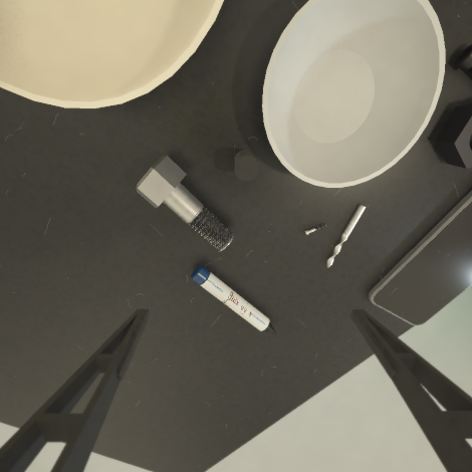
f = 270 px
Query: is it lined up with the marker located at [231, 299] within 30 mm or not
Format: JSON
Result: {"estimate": false}
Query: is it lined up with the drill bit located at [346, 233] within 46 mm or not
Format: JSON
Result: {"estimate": false}
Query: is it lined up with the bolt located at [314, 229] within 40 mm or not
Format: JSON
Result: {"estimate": false}
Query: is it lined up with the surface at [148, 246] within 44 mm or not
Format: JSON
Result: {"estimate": false}
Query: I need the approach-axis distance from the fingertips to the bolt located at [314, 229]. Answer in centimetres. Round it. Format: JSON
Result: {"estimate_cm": 12}
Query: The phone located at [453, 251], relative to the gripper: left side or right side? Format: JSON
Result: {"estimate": "right"}
